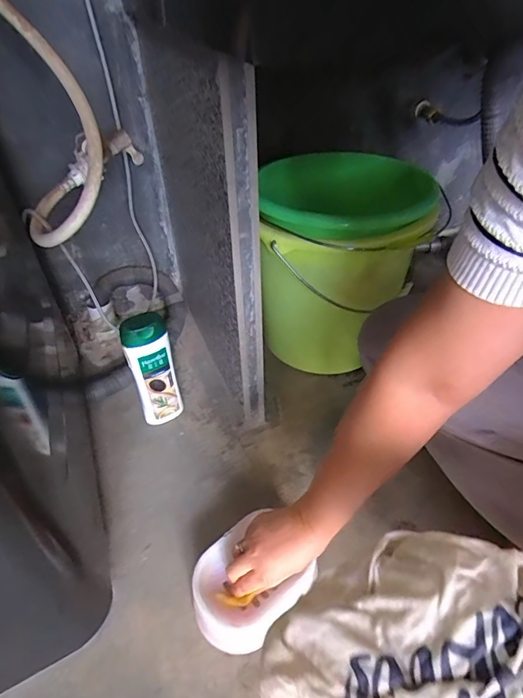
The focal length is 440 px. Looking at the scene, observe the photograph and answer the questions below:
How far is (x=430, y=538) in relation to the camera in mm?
263

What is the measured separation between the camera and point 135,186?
0.787 meters

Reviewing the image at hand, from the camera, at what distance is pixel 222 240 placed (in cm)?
55.5

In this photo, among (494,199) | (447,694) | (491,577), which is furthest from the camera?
(494,199)

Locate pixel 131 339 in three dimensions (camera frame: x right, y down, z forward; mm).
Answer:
(-190, -14, 641)

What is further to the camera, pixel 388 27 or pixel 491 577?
pixel 388 27

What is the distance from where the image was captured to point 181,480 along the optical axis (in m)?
0.688

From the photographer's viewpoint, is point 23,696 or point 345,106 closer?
point 23,696

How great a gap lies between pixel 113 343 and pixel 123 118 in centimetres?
43.3

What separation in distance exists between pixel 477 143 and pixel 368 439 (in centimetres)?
101.4

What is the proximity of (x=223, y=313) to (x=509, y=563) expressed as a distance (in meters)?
0.502

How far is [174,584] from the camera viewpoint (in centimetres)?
57.7

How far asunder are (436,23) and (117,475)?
3.351 feet

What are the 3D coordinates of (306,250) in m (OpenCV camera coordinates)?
(0.064, -0.142, 0.630)

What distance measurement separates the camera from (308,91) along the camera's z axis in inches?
29.79

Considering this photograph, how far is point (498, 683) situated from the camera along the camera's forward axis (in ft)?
0.674

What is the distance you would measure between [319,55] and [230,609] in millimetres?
839

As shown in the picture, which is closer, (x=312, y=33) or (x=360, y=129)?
(x=312, y=33)

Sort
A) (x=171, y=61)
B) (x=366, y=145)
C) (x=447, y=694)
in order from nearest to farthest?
(x=447, y=694) → (x=171, y=61) → (x=366, y=145)

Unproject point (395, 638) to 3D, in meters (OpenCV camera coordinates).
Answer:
(0.070, 0.152, 0.230)

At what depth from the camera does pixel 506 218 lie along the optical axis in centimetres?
26.5

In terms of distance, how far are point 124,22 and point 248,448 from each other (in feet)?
2.277

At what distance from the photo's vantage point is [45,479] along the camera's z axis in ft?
2.142
